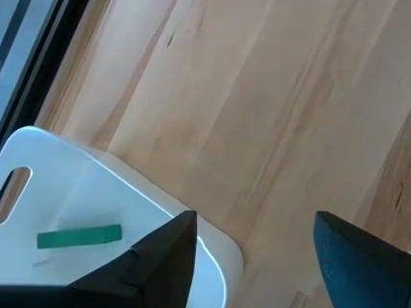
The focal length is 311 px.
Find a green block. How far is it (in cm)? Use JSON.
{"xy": [80, 236], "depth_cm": 26.9}
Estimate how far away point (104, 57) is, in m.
0.303
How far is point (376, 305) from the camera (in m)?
0.071
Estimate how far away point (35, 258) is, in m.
0.279
